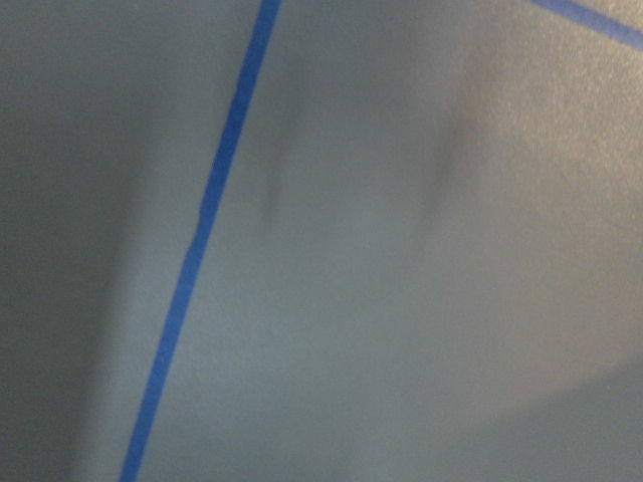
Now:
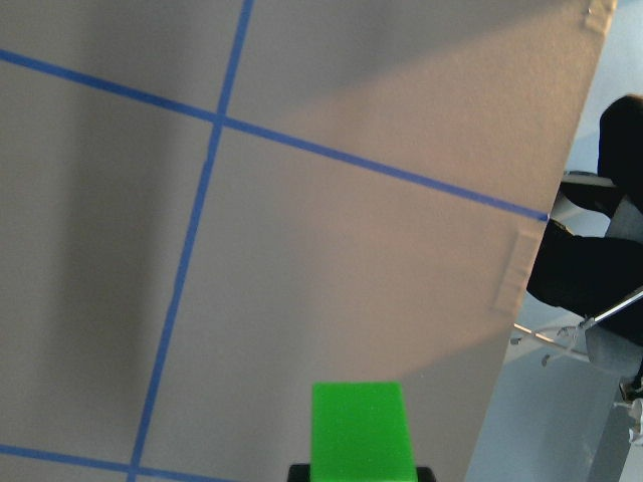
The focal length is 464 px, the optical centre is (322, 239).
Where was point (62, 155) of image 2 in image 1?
out of view
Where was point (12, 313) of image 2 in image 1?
out of view
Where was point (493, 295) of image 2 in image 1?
out of view
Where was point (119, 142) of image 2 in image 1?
out of view
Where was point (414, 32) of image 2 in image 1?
out of view
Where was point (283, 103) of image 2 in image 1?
out of view
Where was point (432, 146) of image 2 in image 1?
out of view
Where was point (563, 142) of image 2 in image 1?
out of view
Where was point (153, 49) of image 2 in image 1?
out of view
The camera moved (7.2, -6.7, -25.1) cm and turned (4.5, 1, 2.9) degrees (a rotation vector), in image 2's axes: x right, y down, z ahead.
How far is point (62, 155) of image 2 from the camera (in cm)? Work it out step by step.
Same point in image 1: out of view, so can't triangulate
Estimated depth ≈ 47.2 cm
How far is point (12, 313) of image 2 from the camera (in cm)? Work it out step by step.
Same point in image 1: out of view, so can't triangulate
Estimated depth ≈ 48.5 cm
